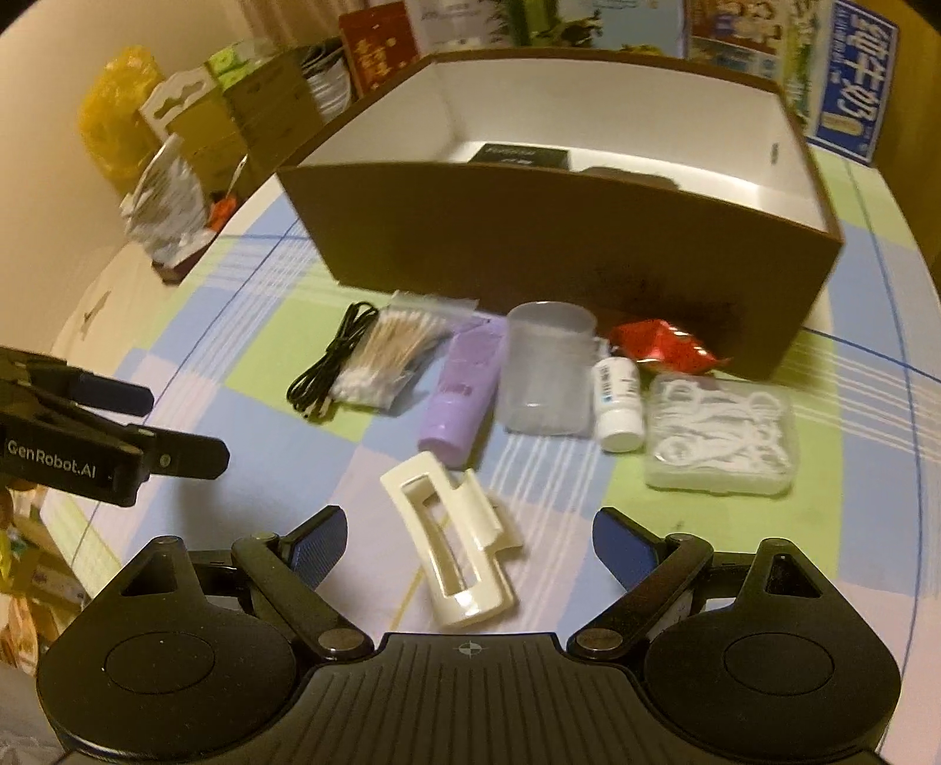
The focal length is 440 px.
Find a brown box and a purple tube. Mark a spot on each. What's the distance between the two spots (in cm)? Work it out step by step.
Brown box: pixel (730, 256), depth ≈ 17.0 cm
Purple tube: pixel (462, 396), depth ≈ 23.7 cm
Offset across the image ≈ 14.1 cm
Depth offset = 23.7 - 17.0 = 6.7 cm
Distance = sqrt(offset across the image^2 + depth offset^2) = sqrt(14.1^2 + 6.7^2) = 15.6 cm
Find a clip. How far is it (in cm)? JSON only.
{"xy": [459, 604], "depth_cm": 18.3}
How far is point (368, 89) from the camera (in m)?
0.502
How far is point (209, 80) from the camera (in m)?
0.952
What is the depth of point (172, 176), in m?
0.813
